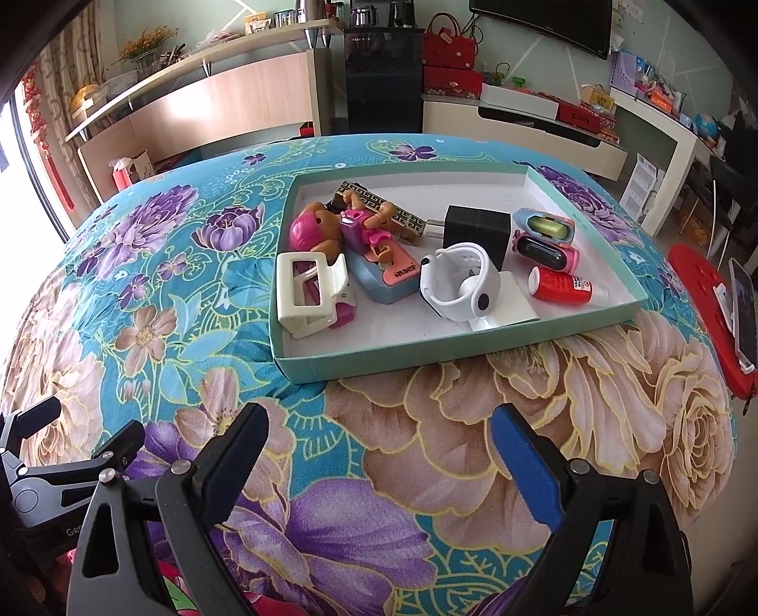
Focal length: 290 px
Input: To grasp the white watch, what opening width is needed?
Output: Approx. 50 mm.
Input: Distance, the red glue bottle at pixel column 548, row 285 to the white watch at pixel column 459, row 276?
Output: Approx. 71 mm.
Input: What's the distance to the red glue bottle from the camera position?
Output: Approx. 189 mm.
